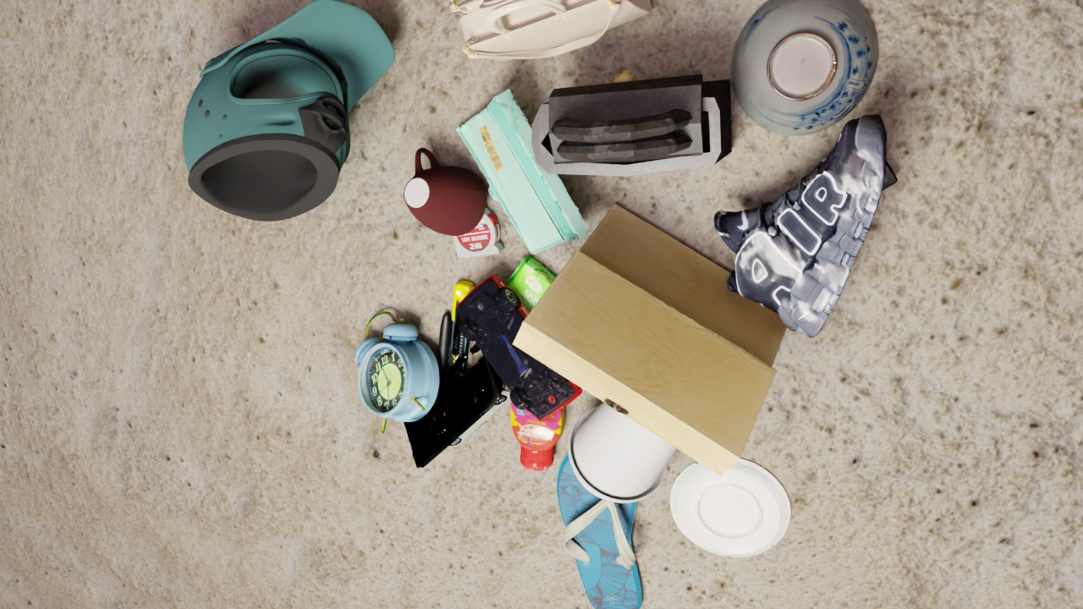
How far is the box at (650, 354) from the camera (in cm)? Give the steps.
Edges: (560, 271), (765, 399)
Actual size across the line of sight ≈ 26.3 cm
Size in the image = √((765 − 560)² + (399 − 271)²) = 242 px
Focal length ≈ 780 px
Distance from the camera = focal length × actual size ÷ size in the image = 780 × 26.3 ÷ 242 = 84.8 cm
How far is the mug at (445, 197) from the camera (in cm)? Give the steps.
Edges: (409, 179), (483, 215)
Actual size across the line of sight ≈ 10.0 cm
Size in the image = √((483 − 409)² + (215 − 179)²) = 82 px
Distance from the camera = focal length × actual size ÷ size in the image = 780 × 10.0 ÷ 82 = 95.1 cm
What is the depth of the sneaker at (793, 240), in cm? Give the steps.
Edges: (880, 116), (780, 320)
Actual size across the line of sight ≈ 23.9 cm
Size in the image = √((880 − 780)² + (320 − 116)²) = 227 px
Distance from the camera = focal length × actual size ÷ size in the image = 780 × 23.9 ÷ 227 = 82.1 cm
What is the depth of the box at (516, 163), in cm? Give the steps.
Edges: (483, 109), (559, 244)
Actual size across the line of sight ≈ 18.5 cm
Size in the image = √((559 − 483)² + (244 − 109)²) = 155 px
Distance from the camera = focal length × actual size ÷ size in the image = 780 × 18.5 ÷ 155 = 93.1 cm
